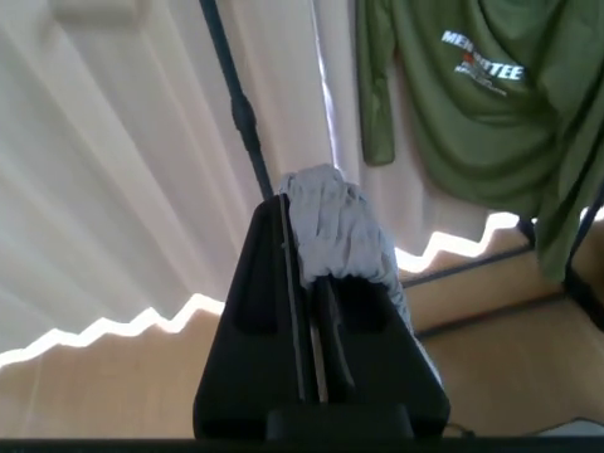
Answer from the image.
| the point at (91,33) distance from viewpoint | 649mm |
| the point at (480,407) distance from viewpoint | 1118mm |
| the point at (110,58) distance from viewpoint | 691mm |
